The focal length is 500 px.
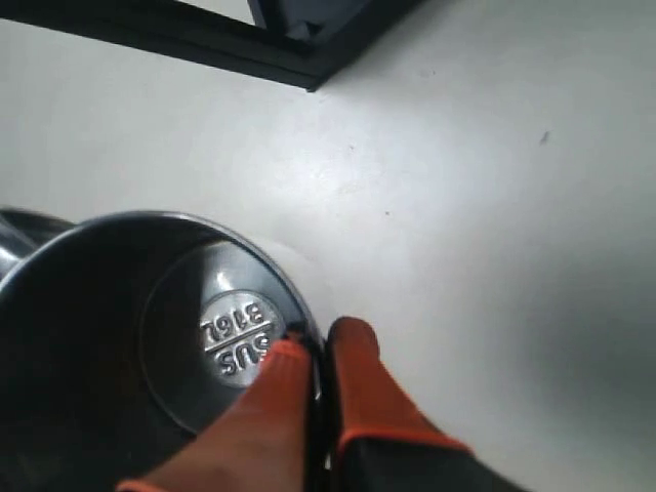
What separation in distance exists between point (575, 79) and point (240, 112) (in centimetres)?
19.1

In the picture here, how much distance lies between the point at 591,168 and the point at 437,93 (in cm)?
7.1

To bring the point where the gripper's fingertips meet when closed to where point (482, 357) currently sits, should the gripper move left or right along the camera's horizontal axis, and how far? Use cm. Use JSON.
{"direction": "right", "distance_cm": 6.6}

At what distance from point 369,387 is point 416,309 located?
0.497ft

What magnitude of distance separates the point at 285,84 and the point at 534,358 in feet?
0.615

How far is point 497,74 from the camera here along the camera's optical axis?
202mm

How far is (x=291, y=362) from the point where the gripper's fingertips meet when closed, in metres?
0.029

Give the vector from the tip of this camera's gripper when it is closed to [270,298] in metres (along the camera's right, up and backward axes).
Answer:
(-0.016, 0.010, -0.032)

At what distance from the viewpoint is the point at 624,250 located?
0.175m

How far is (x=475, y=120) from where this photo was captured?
20.9 centimetres

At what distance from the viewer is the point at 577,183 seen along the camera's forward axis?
18.4cm

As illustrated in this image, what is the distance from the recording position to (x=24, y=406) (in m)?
0.131

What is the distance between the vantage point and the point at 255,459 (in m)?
0.064

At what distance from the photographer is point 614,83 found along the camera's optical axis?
17.5 centimetres

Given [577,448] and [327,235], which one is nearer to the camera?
[577,448]

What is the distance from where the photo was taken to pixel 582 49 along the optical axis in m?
0.181

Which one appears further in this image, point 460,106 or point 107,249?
point 460,106

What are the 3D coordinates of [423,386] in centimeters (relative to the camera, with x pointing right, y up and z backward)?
(4.5, -7.4, -23.2)

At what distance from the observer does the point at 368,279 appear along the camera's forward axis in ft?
0.821

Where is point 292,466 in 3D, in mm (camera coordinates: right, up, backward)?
(-4, -30, -63)

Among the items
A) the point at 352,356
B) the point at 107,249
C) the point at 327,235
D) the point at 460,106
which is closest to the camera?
the point at 352,356

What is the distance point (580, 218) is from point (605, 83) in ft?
0.156

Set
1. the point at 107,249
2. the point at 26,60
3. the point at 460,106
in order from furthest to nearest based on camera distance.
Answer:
the point at 26,60 > the point at 460,106 > the point at 107,249

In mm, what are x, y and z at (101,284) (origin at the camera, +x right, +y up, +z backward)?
(-62, -16, -141)

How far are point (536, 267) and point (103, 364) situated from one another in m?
0.155

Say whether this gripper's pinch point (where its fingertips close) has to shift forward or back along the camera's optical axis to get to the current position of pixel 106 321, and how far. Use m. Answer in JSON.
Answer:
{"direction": "forward", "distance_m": 0.028}

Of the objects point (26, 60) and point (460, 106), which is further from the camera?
point (26, 60)
